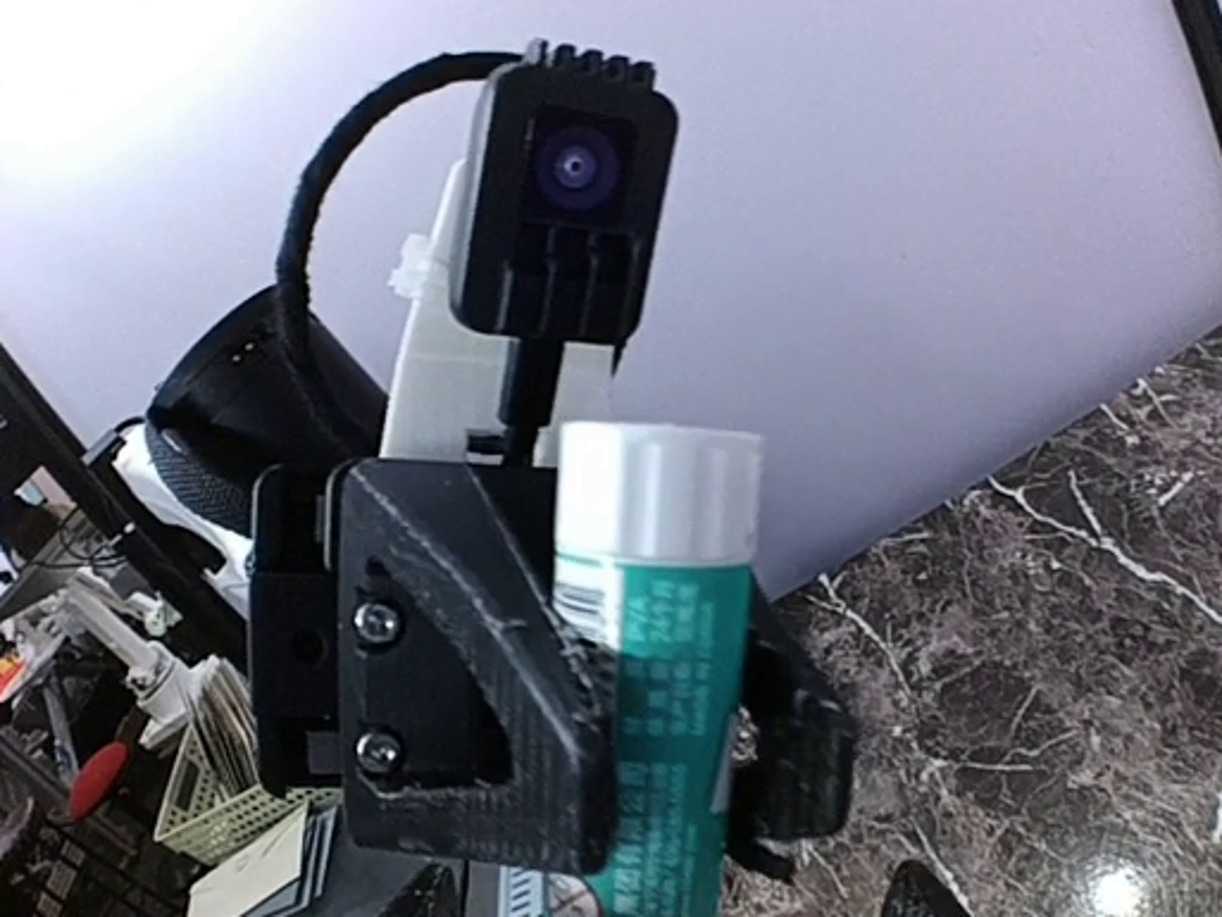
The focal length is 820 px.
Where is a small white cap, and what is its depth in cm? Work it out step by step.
Location: (651, 494)
Endpoints: (558, 486), (757, 502)
Span in the image = √((757 - 558)² + (502 - 486)²) = 200 px
Physical span ≈ 2.2 cm
Distance from the camera = focal length × physical span / span in the image = 820 × 2.2 / 200 = 9.0 cm
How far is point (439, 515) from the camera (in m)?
0.11
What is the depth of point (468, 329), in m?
0.15
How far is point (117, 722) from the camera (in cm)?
294.3
